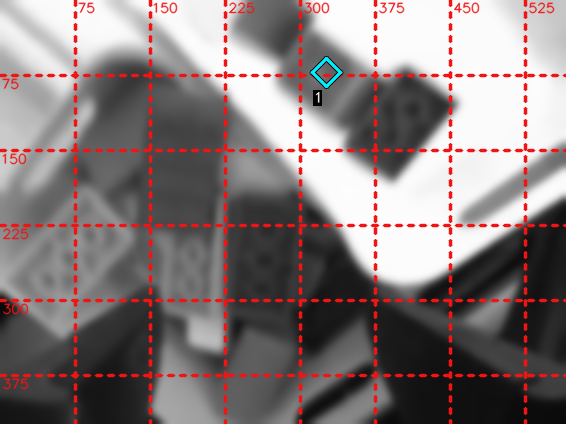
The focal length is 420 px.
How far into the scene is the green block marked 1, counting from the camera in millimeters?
204 mm
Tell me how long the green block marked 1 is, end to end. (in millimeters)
47 mm
